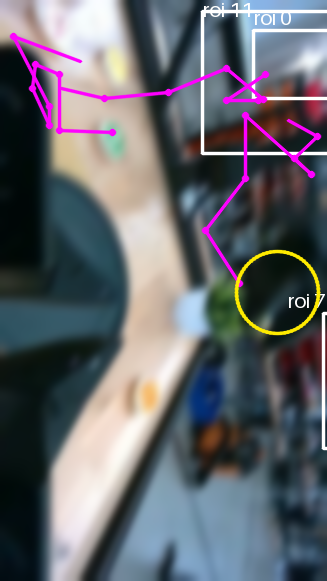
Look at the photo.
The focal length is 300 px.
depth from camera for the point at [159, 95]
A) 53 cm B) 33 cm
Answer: A)
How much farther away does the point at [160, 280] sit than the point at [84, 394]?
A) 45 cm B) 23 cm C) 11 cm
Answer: A)
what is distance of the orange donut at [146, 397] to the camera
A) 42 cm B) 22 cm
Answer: A)
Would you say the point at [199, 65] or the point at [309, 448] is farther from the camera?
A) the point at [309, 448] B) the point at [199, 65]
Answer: A)
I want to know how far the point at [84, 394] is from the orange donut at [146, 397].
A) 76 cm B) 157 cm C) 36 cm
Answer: C)
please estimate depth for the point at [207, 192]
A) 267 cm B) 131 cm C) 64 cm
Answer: C)
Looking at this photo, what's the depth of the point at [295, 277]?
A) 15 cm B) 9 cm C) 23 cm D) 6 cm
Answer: C)
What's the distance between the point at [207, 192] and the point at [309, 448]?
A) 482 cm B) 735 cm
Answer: A)
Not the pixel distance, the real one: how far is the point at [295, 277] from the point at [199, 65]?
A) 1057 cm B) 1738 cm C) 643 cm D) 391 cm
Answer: D)
